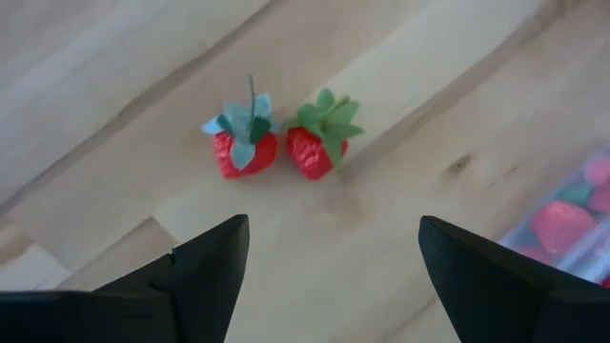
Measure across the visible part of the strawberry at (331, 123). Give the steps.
Real size ≈ 4.3 cm
Endpoints: (294, 160), (354, 101)
Apparent size = √((354 - 294)² + (160 - 101)²) = 84 px
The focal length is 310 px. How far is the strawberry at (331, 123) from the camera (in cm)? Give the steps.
Depth = focal length × real size / apparent size = 310 × 4.3 / 84 = 15.9 cm
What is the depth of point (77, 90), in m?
0.151
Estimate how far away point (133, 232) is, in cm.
17.0
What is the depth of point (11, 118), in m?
0.148
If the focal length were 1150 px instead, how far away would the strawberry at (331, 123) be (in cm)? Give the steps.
Depth = focal length × real size / apparent size = 1150 × 4.3 / 84 = 58.9 cm
